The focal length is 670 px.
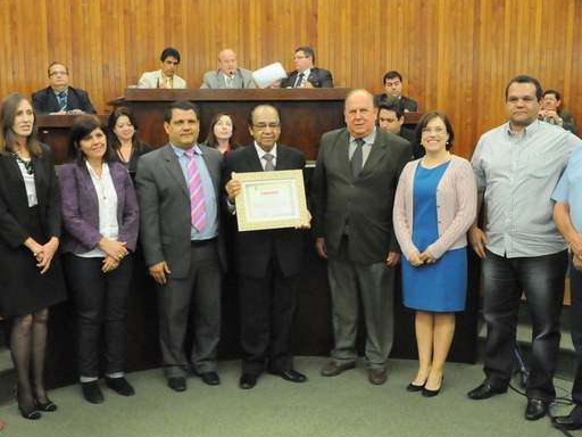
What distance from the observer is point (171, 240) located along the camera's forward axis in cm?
363

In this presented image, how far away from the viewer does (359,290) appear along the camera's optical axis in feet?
13.1

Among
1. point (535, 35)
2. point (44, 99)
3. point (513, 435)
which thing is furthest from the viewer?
point (535, 35)

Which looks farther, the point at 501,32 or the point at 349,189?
the point at 501,32

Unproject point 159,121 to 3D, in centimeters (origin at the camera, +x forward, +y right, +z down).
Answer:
(461, -91, -67)

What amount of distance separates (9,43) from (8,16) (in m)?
0.30

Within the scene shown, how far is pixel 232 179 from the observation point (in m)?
3.57

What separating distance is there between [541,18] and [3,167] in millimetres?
6695

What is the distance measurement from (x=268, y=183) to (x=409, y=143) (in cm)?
83

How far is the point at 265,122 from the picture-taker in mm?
3611

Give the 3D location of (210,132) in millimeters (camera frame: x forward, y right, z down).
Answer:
(4472, -537, -573)

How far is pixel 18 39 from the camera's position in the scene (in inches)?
291

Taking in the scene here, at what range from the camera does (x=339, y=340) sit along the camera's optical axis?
3952 mm

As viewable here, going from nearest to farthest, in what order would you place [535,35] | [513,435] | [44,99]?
[513,435] → [44,99] → [535,35]

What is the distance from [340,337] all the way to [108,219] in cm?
151

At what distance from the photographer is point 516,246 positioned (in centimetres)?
330

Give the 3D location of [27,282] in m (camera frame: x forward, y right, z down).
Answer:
(3.16, -1.27, 0.31)

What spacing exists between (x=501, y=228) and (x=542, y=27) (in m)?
5.37

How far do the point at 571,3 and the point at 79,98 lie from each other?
550 cm

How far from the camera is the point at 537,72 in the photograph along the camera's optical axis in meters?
7.95

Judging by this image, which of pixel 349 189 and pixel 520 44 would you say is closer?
pixel 349 189

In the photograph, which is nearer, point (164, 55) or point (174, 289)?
point (174, 289)

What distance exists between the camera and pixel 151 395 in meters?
3.60
